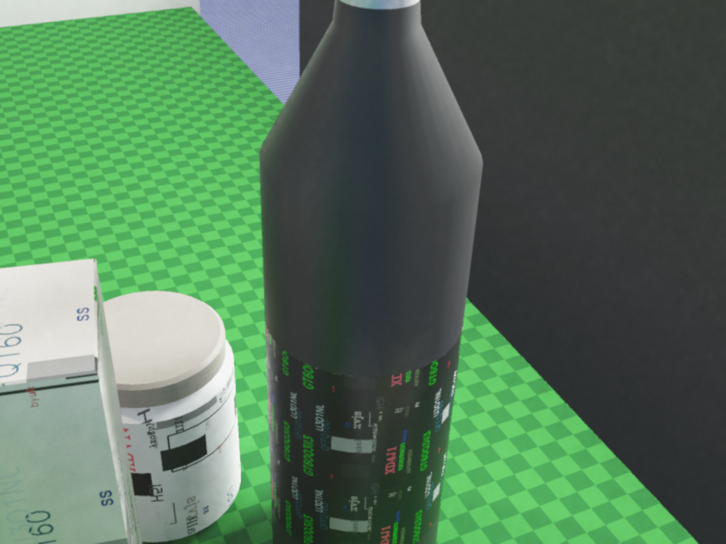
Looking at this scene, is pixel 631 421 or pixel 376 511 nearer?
pixel 376 511

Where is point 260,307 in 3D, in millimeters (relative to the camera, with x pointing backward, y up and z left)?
(-652, -26, 75)

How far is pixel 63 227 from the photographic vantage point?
0.733 metres

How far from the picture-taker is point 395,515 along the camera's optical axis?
409 millimetres

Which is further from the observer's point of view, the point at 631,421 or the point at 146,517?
the point at 631,421

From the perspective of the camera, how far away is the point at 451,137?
1.065 ft

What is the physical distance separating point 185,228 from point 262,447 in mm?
263

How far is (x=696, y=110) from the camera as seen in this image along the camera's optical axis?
641mm

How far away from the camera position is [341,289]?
33.4cm

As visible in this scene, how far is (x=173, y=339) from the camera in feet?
1.446

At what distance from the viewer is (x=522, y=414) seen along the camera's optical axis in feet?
1.860

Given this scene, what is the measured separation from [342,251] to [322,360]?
0.054 m

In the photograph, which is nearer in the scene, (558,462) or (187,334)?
(187,334)

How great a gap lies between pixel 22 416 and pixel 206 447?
168 mm

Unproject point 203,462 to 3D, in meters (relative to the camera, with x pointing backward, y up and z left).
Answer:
(-0.451, -0.097, 0.081)

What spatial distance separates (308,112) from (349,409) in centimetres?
12.5

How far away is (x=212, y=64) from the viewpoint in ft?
3.411
